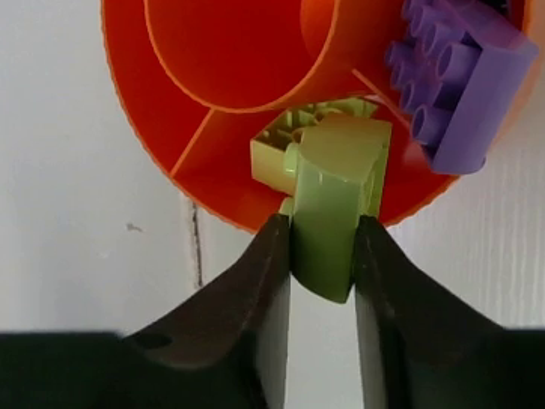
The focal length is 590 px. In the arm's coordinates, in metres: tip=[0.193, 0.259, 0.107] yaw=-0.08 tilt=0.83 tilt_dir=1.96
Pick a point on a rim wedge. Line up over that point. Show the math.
Rim wedge: pixel (235, 181)
Where the gripper would land: (321, 231)
Offset right in the picture ~ -0.059 m
Offset up in the picture ~ -0.001 m
Picture right, in the arm's axes = (cos(yaw), sin(yaw)) = (cos(-0.08), sin(-0.08)) = (0.997, -0.080)
Picture up, in the arm's axes = (-sin(yaw), cos(yaw)) = (0.080, 0.997)
Move = offset right * picture right + offset up * picture up = -0.059 * (0.997, -0.080) + (-0.001) * (0.080, 0.997) = (-0.059, 0.004) m
Target = tip + move = (0.193, 0.259) + (-0.059, 0.004) = (0.134, 0.263) m
Length of the move = sqrt((-0.059)**2 + 0.004**2) = 0.059 m
Lined up before the move (within 0.02 m)? 0.059 >= 0.02, so no
